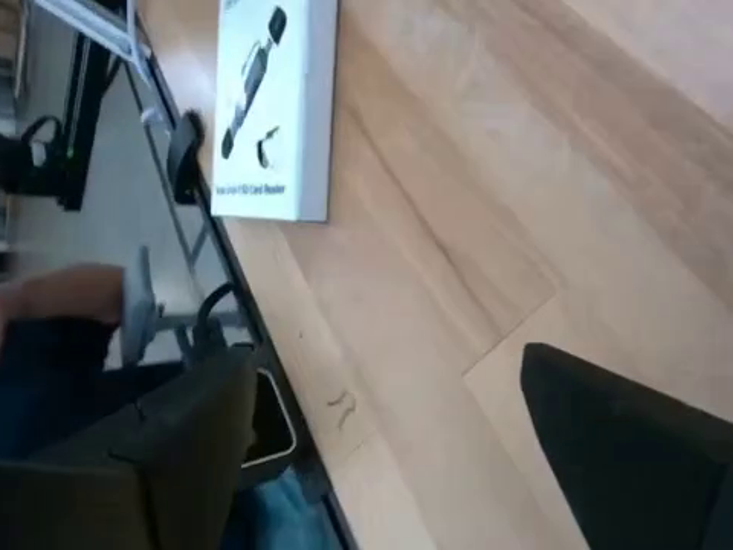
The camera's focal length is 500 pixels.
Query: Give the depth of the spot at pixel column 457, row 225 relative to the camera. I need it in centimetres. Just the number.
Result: 16.1
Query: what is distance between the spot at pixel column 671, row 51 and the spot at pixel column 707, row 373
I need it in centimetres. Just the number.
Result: 7.2
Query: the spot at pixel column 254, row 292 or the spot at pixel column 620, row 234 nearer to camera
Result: spot at pixel column 620, row 234
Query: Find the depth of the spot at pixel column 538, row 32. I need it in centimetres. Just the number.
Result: 13.8
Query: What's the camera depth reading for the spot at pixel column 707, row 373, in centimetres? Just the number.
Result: 11.1
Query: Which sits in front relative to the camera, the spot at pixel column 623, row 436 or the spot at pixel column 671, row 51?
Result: spot at pixel column 623, row 436
